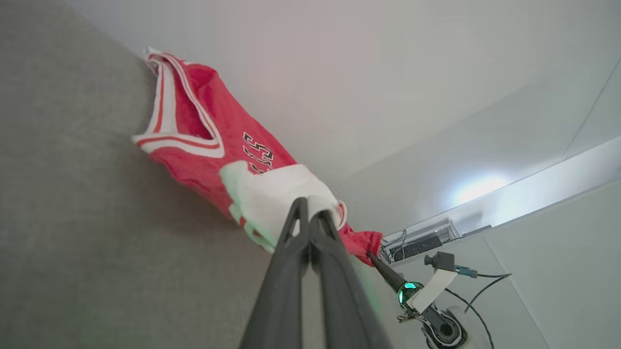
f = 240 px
Order pixel (x=138, y=48) and pixel (x=114, y=168) by distance to the camera: which is closest? Pixel (x=114, y=168)
distance camera pixel (x=151, y=280) 5.5 inches
Depth estimate for pixel (x=53, y=130), please. 5.4 inches
What distance is pixel (x=110, y=231) from the camera at? 5.3 inches
